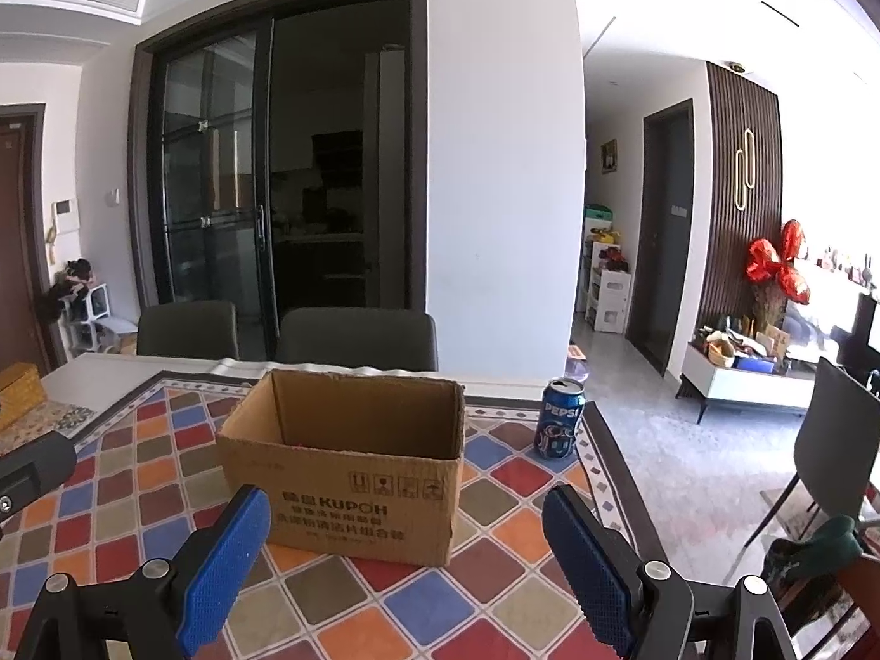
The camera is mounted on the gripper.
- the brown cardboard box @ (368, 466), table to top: 6 inches.
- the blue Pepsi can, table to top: 4 inches.
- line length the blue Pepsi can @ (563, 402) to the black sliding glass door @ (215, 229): 70 inches.
